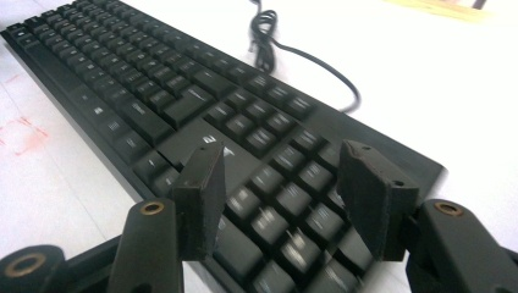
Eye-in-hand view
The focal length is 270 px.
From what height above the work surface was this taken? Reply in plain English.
It's 14.5 centimetres up.

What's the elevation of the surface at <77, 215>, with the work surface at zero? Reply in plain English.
It's 0.0 centimetres up.

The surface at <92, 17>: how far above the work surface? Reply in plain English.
Its height is 1.8 centimetres.

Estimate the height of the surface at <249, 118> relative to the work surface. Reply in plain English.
It's 2.0 centimetres up.

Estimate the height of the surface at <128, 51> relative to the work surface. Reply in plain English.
It's 2.1 centimetres up.

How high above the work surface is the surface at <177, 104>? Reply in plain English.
It's 2.1 centimetres up.

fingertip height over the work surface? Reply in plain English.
I'd estimate 5.5 centimetres.

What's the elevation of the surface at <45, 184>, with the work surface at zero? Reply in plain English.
Its height is 0.0 centimetres.

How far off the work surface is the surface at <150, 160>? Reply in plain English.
Its height is 1.9 centimetres.

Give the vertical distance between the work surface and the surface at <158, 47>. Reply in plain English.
Its height is 2.2 centimetres.

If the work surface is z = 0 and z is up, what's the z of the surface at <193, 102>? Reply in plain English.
It's 2.1 centimetres up.

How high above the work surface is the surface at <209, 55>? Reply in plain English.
It's 2.3 centimetres up.

